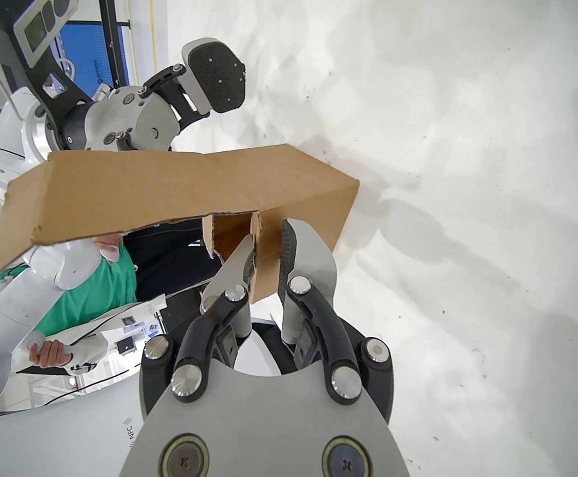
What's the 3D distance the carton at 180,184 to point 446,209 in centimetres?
13.4 centimetres.
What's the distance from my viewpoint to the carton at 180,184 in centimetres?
10.6 centimetres.
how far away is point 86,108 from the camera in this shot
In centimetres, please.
17.2 centimetres.
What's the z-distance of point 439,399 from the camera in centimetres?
13.2 centimetres.
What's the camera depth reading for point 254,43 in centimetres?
18.0 centimetres.
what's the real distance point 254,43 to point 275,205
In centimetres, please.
17.1 centimetres.
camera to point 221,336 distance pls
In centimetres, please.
8.0 centimetres.
